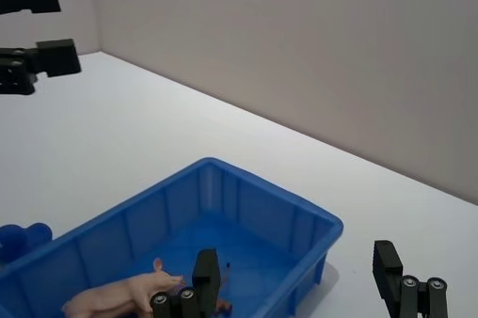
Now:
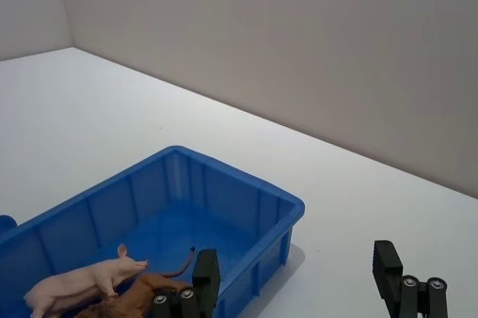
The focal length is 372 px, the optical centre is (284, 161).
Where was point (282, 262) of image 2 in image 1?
[316, 281]
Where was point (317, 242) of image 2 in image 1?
[351, 261]
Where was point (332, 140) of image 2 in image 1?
[362, 154]
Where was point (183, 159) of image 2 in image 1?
[218, 171]
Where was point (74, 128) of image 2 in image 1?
[106, 135]
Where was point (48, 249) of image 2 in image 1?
[85, 261]
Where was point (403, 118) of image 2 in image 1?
[438, 134]
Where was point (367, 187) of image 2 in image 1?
[400, 204]
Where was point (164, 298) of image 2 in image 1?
on the gripper
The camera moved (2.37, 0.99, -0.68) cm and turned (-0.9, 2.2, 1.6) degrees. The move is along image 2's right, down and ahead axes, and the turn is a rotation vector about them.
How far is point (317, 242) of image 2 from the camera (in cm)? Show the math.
In image 1: (351, 261)
Lens distortion: small
Corrected for the turn = (351, 261) rotated by (0.9, -2.2, -1.6) degrees = (339, 252)
Disparity in x = 339 - 317 = 22 px
Pixels from centre = 339 - 284 = 55 px
Depth = (focal length × move right - pixels from centre × move ahead) / disparity = (372 × 2.37 - 55 × (-0.68)) / 22 = (881.64 - (-37.4)) / 22 = 919.04 / 22 = 41.8 cm
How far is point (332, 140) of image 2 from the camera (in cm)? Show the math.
In image 1: (362, 154)
Lens distortion: small
Corrected for the turn = (362, 154) rotated by (0.9, -2.2, -1.6) degrees = (347, 146)
Disparity in x = 347 - 332 = 15 px
Pixels from centre = 347 - 284 = 63 px
Depth = (focal length × move right - pixels from centre × move ahead) / disparity = (372 × 2.37 - 63 × (-0.68)) / 15 = (881.64 - (-42.84)) / 15 = 924.48 / 15 = 61.6 cm
